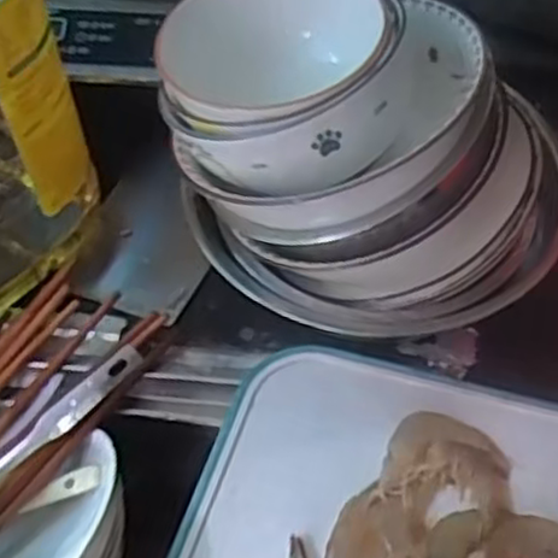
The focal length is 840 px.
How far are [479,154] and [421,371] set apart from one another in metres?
0.138

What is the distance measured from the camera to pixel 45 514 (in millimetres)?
485

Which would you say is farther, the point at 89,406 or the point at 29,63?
the point at 89,406

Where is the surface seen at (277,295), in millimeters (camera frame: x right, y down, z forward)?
(1, 9, 463)

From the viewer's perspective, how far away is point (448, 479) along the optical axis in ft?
1.486

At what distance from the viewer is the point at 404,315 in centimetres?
45.4

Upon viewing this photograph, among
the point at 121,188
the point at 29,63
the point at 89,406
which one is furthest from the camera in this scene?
the point at 121,188

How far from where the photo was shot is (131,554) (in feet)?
1.972

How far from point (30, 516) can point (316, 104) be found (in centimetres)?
27.1

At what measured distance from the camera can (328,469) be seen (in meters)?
0.468

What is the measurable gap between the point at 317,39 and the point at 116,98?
20.2 centimetres

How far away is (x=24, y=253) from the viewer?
1.793 ft

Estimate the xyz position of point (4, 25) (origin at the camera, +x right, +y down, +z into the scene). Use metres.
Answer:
(-0.128, -0.121, 0.416)

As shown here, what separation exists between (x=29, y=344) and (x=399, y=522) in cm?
23.7

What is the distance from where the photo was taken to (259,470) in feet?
1.543

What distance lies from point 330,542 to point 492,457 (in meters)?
0.100

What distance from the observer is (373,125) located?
404 millimetres

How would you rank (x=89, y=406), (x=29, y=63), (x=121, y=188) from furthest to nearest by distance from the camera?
(x=121, y=188) > (x=89, y=406) > (x=29, y=63)

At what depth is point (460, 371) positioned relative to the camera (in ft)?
1.657

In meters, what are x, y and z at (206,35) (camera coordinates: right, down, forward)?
(-0.039, -0.135, 0.469)

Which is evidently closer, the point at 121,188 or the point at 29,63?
the point at 29,63

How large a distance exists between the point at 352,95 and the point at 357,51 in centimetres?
5.6
